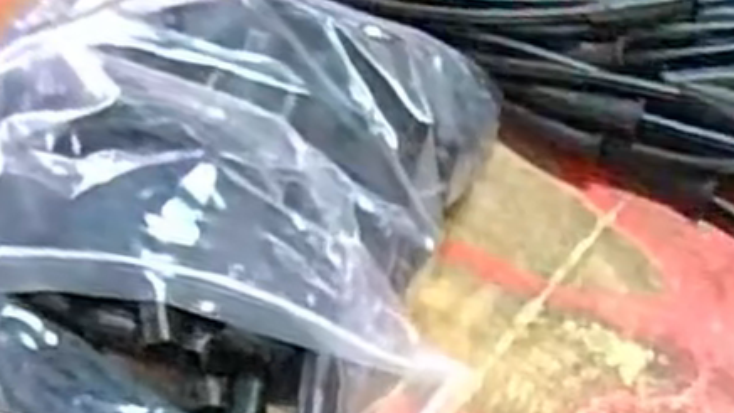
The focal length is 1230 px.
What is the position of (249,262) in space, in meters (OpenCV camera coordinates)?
(-0.045, 0.022, 0.483)

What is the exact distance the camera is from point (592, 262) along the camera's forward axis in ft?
2.19

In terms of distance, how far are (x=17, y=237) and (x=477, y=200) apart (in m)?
0.29

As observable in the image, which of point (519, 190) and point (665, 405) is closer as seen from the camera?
point (665, 405)

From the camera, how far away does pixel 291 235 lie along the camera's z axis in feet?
1.62

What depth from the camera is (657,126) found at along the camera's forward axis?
67.7cm

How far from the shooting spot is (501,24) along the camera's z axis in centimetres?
70.4

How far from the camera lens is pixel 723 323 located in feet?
2.09

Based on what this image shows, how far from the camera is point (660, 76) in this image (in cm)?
68.7

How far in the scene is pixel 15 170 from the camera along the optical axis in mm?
499

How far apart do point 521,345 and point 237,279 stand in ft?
0.69

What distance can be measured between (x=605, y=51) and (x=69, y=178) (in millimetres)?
334

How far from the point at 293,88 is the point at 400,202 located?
0.247 feet

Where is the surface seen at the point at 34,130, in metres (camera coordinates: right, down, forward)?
(-0.135, -0.030, 0.517)

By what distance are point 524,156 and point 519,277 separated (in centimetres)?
8.2

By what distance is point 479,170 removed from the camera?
2.285 feet

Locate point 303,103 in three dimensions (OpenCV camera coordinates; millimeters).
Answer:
(-30, -49, 601)

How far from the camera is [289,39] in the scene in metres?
0.64

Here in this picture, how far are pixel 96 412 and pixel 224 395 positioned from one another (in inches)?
2.40
